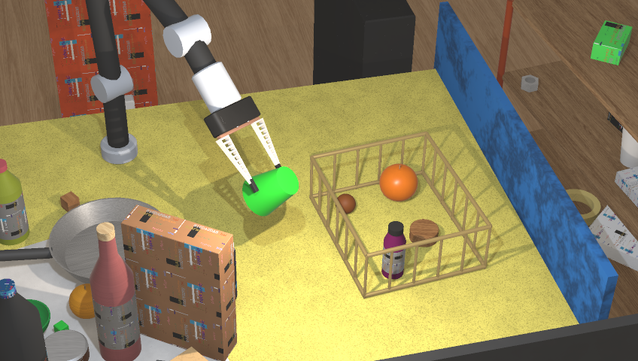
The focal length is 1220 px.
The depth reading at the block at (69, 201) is 2.53 m.
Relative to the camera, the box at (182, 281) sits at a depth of 2.14 m.
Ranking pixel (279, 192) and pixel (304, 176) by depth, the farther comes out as pixel (304, 176).
